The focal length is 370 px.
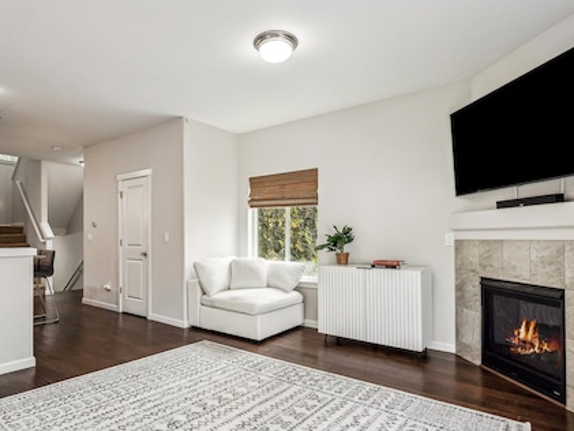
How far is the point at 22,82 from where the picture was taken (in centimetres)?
350

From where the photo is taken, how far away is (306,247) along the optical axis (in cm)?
492

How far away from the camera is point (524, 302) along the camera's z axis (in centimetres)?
302

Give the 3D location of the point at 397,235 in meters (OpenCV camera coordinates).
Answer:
(1.20, 0.23, 4.12)

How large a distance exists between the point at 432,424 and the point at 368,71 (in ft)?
9.51

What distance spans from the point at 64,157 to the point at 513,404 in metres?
7.50

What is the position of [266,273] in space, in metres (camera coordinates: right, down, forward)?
(-0.28, 0.77, 4.78)

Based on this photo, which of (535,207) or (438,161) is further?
(438,161)

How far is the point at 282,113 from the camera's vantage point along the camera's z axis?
184 inches

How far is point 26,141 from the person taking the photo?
5566mm

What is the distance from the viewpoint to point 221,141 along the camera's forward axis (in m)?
5.26

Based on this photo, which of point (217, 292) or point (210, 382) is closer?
point (210, 382)

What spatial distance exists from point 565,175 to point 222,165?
12.7ft

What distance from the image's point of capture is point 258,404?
247cm

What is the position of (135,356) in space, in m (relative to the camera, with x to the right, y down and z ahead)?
(-1.47, 1.37, 3.41)

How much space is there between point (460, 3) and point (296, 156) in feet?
8.72

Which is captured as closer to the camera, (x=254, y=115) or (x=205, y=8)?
(x=205, y=8)

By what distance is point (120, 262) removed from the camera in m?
5.40

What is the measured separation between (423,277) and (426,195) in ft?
2.88

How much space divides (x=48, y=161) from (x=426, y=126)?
686cm

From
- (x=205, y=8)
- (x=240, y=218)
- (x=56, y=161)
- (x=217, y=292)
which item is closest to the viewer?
(x=205, y=8)

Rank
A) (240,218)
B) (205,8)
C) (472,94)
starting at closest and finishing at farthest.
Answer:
(205,8) < (472,94) < (240,218)

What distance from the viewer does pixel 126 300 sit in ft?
17.4
